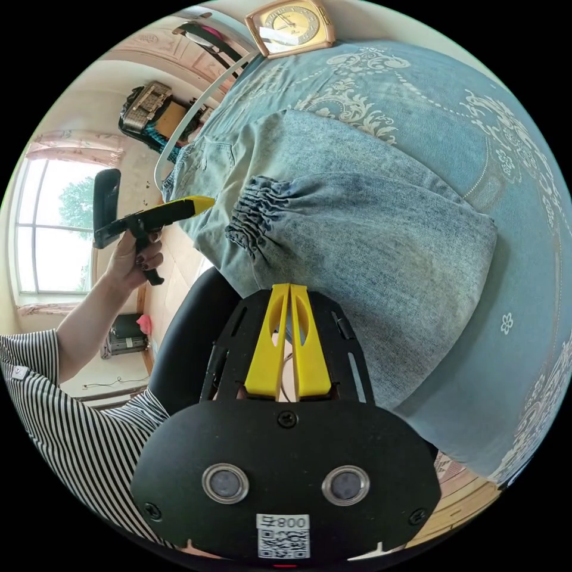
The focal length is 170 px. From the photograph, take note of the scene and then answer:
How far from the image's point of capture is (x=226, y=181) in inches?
12.21

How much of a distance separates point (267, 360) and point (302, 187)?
0.220 m

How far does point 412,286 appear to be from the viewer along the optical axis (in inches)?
5.64

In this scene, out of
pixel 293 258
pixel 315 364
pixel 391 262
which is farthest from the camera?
pixel 293 258

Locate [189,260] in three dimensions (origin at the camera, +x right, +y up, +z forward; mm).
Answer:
(-1134, 344, 1688)

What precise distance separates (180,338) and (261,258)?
254 millimetres

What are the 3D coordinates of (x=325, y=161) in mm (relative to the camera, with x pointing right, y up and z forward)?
(55, 195, 203)

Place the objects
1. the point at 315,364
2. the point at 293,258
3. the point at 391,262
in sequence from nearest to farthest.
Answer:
1. the point at 315,364
2. the point at 391,262
3. the point at 293,258

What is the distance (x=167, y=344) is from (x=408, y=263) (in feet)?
1.502

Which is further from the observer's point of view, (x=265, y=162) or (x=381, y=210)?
(x=265, y=162)

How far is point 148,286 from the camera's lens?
8.715ft

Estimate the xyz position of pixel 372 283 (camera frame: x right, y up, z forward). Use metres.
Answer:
(0.090, 0.008, 0.165)

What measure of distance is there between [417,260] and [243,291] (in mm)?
258

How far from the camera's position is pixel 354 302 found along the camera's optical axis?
0.580 feet

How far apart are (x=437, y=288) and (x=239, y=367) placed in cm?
18.7

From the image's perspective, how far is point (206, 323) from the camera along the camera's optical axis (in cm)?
31.7

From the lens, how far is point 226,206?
1.025ft

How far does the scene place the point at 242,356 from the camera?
0.230ft

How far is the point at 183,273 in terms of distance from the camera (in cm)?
176.7

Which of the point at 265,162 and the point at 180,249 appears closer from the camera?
the point at 265,162

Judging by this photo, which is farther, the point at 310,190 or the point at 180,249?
the point at 180,249

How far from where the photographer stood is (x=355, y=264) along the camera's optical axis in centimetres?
17.3

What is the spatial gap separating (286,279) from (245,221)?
0.383ft
